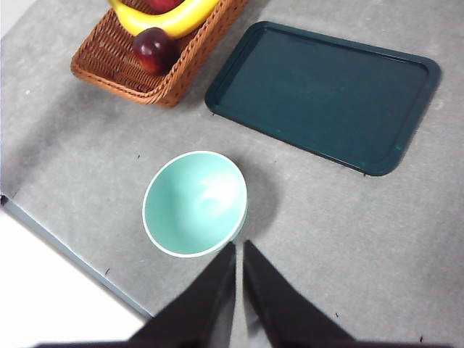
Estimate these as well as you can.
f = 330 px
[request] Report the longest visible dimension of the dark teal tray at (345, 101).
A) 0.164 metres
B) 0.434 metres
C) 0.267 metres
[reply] C)
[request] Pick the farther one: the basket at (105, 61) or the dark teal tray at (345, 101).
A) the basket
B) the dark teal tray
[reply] A)
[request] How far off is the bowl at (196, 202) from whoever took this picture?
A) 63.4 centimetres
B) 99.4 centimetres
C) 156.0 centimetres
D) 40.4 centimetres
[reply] D)
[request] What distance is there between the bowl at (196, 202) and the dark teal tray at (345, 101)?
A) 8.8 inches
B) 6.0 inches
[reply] A)
